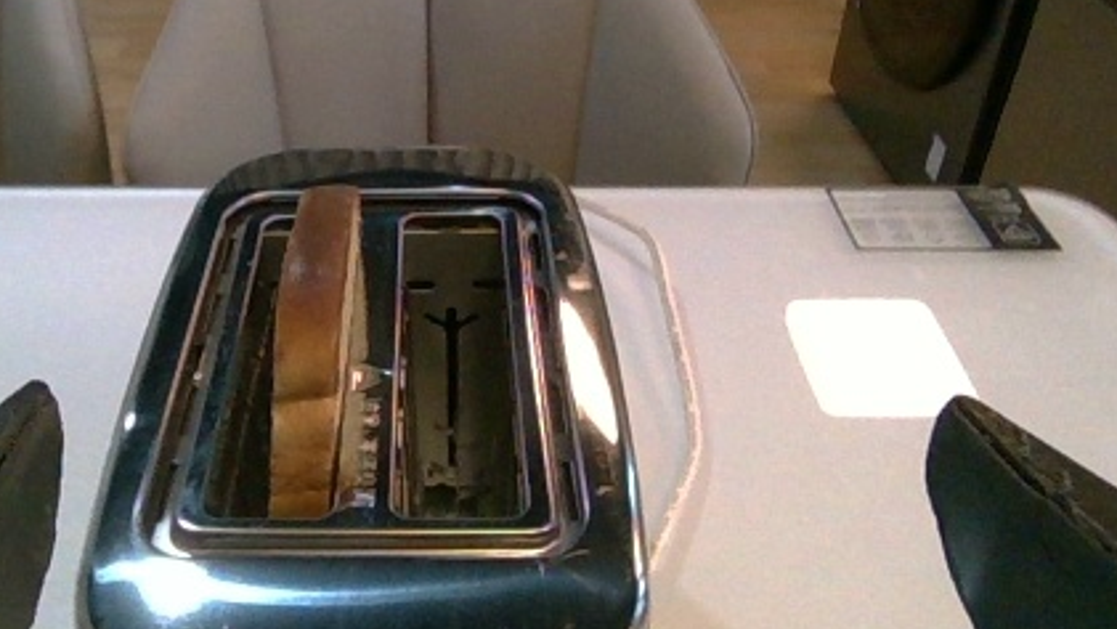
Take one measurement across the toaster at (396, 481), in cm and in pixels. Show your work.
Real size ≈ 15.2 cm
Edges: (102, 481), (635, 481)
Apparent size = 635 - 102 = 533 px
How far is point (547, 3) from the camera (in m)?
0.897
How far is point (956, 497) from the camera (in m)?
0.095
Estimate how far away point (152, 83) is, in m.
0.831
